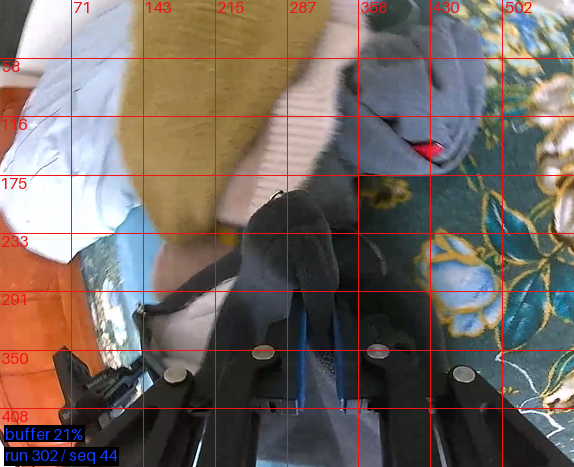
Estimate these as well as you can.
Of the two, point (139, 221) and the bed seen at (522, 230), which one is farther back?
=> Point (139, 221)
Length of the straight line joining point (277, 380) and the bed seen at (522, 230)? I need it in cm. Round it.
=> 21 centimeters
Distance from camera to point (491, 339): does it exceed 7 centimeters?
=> Yes
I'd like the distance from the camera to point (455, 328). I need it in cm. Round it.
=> 19 centimeters
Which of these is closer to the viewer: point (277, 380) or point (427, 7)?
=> Point (277, 380)
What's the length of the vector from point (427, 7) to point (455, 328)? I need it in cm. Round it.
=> 31 centimeters
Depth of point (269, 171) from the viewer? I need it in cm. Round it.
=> 20 centimeters
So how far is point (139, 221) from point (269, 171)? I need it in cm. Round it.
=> 49 centimeters
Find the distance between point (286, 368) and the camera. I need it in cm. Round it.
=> 7 centimeters
